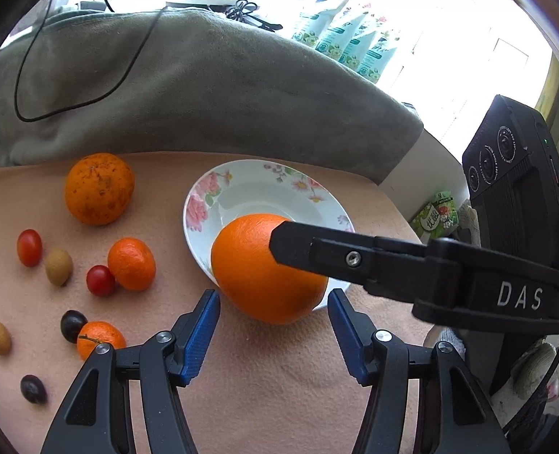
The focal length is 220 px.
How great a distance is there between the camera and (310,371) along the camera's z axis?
0.149 metres

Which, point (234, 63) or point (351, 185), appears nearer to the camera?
point (234, 63)

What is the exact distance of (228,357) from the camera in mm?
138

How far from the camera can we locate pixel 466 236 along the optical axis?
2.597 feet

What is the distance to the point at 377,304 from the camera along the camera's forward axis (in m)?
0.225

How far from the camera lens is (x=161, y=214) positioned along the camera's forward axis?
0.199 m

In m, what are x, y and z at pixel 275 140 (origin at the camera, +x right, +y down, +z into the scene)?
(-0.005, -0.123, 0.301)

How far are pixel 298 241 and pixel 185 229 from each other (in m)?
0.110

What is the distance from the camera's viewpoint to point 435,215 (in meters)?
0.624

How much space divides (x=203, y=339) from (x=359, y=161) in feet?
1.324

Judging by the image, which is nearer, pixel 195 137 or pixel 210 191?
pixel 210 191

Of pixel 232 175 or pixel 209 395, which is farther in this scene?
pixel 232 175

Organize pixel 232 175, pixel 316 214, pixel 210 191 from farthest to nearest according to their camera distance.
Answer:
1. pixel 316 214
2. pixel 232 175
3. pixel 210 191

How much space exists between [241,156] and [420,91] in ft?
5.179

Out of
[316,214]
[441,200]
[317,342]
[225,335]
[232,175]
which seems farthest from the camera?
[441,200]

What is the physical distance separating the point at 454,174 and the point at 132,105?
0.866 m

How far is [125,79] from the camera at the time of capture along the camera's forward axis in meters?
0.149

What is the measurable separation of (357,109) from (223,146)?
21.0 cm

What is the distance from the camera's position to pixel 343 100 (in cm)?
27.5

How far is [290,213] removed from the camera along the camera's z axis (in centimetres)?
26.4

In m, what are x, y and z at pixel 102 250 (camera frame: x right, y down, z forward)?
(-0.155, 0.019, 0.148)

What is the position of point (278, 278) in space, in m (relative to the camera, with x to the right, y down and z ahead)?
(0.000, 0.025, 0.105)

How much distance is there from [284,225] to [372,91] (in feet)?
1.021
